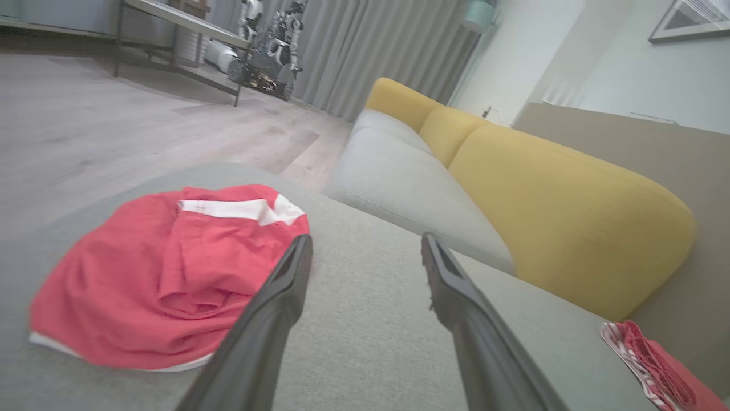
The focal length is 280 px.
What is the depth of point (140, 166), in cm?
97.6
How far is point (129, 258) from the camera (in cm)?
19.4
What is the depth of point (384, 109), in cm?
283.8
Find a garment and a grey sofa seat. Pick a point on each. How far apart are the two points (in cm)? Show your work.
Garment: at (148, 290), depth ≈ 19.1 cm
Grey sofa seat: at (391, 180), depth ≈ 80.9 cm
Difference across the image ≈ 27.9 cm
Depth difference = 80.9 - 19.1 = 61.8 cm
Straight-line distance = sqrt(difference across the image^2 + depth difference^2) = sqrt(27.9^2 + 61.8^2) = 67.8 cm
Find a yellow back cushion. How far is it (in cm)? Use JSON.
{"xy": [594, 226], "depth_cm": 66.3}
